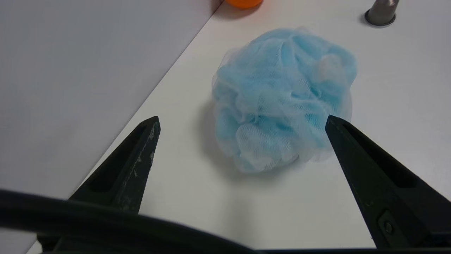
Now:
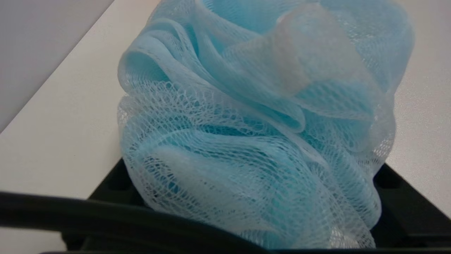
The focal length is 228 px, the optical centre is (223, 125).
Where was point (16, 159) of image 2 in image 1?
[153, 113]
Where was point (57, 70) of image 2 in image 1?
[173, 65]
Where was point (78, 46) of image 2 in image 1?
[184, 50]
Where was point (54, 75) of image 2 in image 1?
[171, 68]
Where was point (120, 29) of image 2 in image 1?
[210, 40]
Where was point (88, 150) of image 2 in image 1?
[192, 111]
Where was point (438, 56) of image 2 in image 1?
[423, 67]
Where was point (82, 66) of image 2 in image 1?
[187, 63]
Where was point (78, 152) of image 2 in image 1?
[187, 112]
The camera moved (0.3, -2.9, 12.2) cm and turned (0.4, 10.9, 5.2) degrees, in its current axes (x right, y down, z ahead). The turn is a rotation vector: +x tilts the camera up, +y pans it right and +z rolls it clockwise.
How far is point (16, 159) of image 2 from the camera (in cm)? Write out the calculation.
In image 1: (153, 113)
Lens distortion: small
Without the rotation = (153, 113) rotated by (-0.4, -10.9, -5.2) degrees = (101, 123)
Parallax in x = 101 - 16 = 85 px
Pixels from centre = 101 - 223 = -122 px
Depth = (focal length * move right - pixels from centre * move ahead) / parallax = (228 * 0.3 - (-122) * 12.2) / 85 = (68.4 - (-1488.4)) / 85 = 1556.8 / 85 = 18.3 cm
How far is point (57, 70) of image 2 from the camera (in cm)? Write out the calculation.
In image 1: (173, 65)
Lens distortion: small
Without the rotation = (173, 65) rotated by (-0.4, -10.9, -5.2) degrees = (119, 70)
Parallax in x = 119 - 57 = 62 px
Pixels from centre = 119 - 223 = -104 px
Depth = (focal length * move right - pixels from centre * move ahead) / parallax = (228 * 0.3 - (-104) * 12.2) / 62 = (68.4 - (-1268.8)) / 62 = 1337.2 / 62 = 21.6 cm
